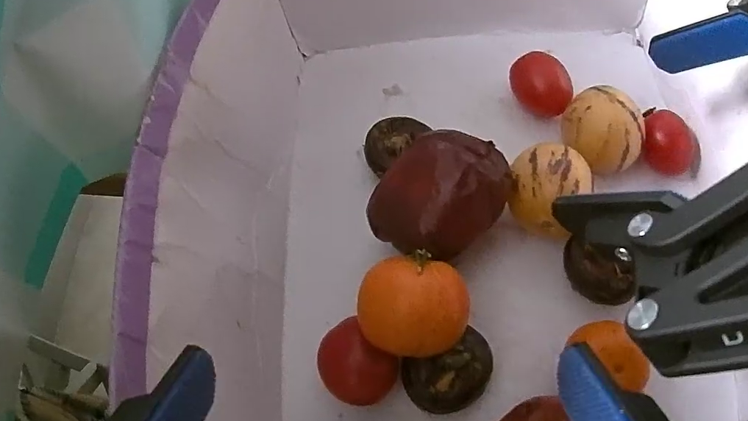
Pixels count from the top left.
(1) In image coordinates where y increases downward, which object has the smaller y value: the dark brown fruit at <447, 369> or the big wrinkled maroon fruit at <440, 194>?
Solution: the big wrinkled maroon fruit
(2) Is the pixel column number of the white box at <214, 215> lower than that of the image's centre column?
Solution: yes
